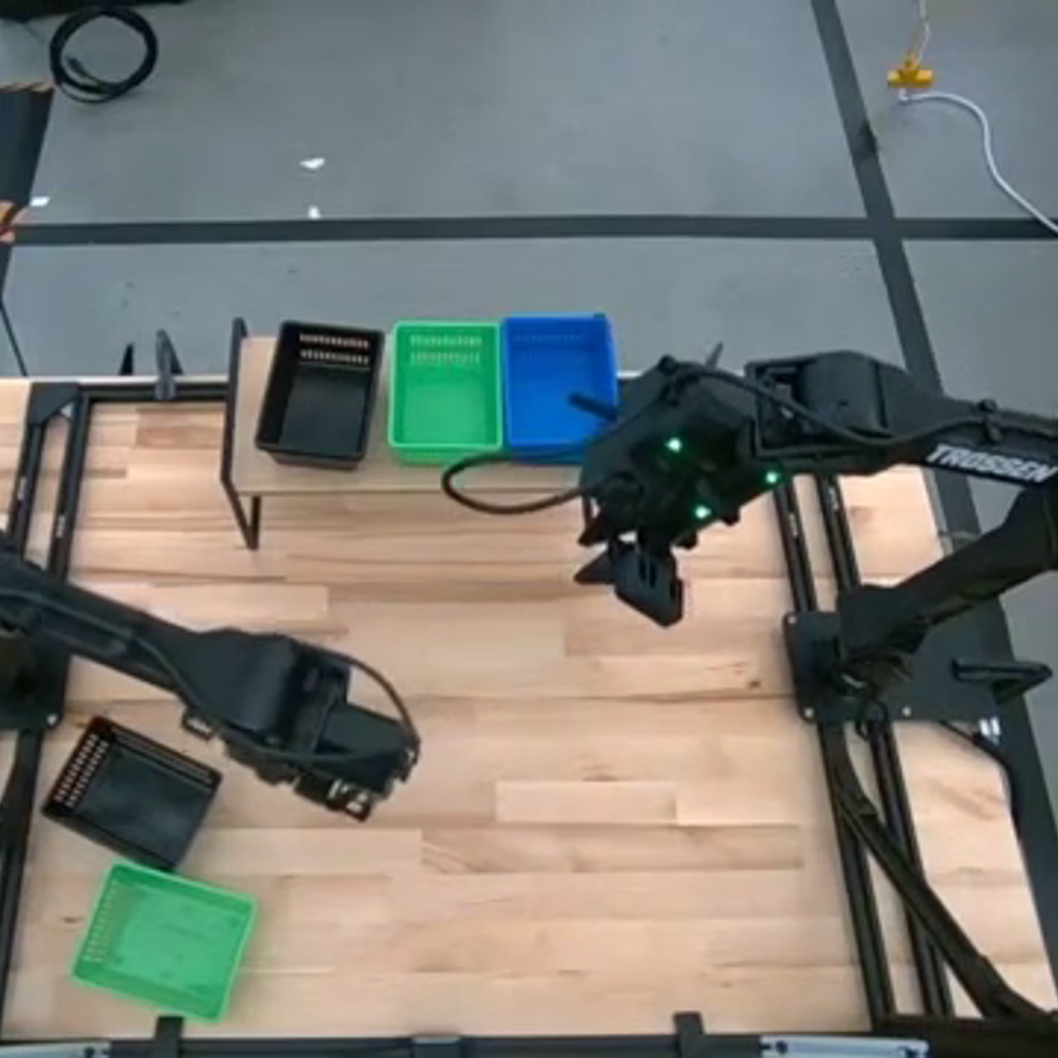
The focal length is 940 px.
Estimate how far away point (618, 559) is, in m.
0.689
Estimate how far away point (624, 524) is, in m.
0.785
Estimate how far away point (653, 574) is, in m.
0.675
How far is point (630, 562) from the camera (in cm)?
67.7
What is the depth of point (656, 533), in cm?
71.0
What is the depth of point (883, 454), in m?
0.598
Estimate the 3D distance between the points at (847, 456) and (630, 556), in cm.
16.2
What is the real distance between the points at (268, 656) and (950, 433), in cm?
46.8
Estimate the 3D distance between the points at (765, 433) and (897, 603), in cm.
37.1
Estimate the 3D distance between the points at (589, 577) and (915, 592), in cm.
32.6
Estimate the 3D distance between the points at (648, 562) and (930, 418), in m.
0.204
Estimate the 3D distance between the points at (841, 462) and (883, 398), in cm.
4.9
